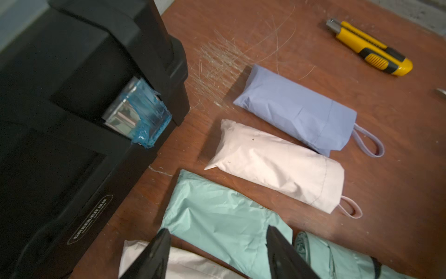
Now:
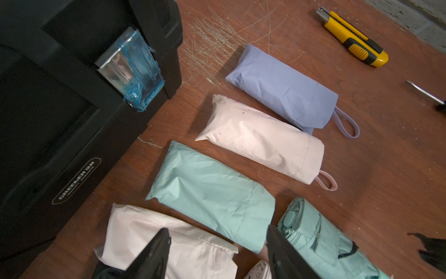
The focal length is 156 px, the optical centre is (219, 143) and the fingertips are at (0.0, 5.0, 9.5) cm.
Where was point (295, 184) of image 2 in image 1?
[314, 212]
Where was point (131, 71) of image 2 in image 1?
[137, 115]
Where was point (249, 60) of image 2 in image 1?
[257, 83]
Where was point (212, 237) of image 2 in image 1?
[225, 272]
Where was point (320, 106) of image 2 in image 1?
[337, 127]
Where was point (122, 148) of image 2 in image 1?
[133, 179]
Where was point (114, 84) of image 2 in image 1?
[121, 131]
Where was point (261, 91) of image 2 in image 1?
[271, 114]
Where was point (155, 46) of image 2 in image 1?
[160, 89]
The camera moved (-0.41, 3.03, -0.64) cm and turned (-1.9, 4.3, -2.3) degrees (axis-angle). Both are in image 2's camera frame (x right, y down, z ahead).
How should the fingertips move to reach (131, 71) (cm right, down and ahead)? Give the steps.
Same point in image 1: (137, 115)
Lens distortion: small, but non-square pixels can throw off triangulation
Estimated depth ~ 13.9 cm
Right of the camera ~ -7.9 cm
Down from the camera ~ -6.1 cm
From the fingertips = (right, down, depth) - fingertips = (-7.9, -6.1, 13.9) - (0.0, 5.0, 9.5) = (-7.9, -11.1, 4.4) cm
Between the fingers? no
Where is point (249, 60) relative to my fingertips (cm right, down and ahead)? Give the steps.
Same point in image 1: (257, 83)
Lens distortion: small, but non-square pixels can throw off triangulation
Estimated depth ~ 25.0 cm
Right of the camera ~ 4.8 cm
Down from the camera ~ -12.4 cm
From the fingertips = (right, down, depth) - fingertips = (4.8, -12.4, 25.0) - (0.0, 5.0, 9.5) = (4.8, -17.4, 15.5) cm
Between the fingers? no
